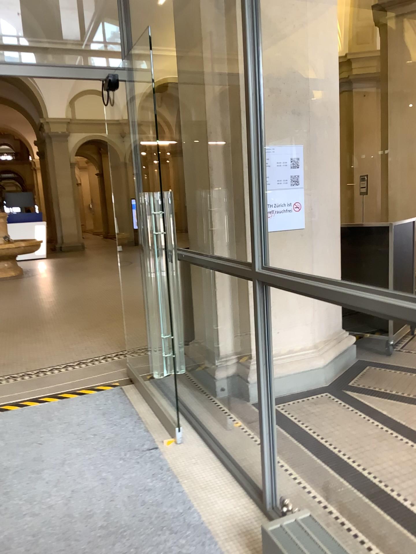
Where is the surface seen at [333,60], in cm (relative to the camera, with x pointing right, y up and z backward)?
(99, 171, -366)

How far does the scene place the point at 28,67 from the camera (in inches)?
129

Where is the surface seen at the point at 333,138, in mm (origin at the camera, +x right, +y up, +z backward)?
(971, 1066, -3584)

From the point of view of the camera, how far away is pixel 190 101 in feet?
11.6

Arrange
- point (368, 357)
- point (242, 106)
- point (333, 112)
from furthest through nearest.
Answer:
point (368, 357)
point (333, 112)
point (242, 106)

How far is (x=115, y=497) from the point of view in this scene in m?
2.32

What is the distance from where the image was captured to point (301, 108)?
11.1 feet

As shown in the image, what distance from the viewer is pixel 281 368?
3.52 m

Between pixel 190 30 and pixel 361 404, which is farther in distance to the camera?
pixel 190 30

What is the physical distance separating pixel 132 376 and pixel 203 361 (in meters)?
0.71

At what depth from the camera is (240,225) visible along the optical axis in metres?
3.29

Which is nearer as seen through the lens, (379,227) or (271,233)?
(271,233)

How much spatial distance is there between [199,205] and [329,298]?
224 cm

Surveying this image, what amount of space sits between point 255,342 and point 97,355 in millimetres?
3028

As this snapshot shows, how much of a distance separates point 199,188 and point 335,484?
2229 mm

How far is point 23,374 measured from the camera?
13.6 feet

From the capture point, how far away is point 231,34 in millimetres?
3084

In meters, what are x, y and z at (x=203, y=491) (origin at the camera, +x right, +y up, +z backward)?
(-0.03, -1.09, -2.33)

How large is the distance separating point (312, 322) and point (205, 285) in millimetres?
889

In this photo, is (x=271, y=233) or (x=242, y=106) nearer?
(x=242, y=106)

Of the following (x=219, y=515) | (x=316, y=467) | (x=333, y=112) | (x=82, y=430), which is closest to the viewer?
(x=219, y=515)

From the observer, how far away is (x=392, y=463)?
98.0 inches

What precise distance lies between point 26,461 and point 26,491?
0.33 m
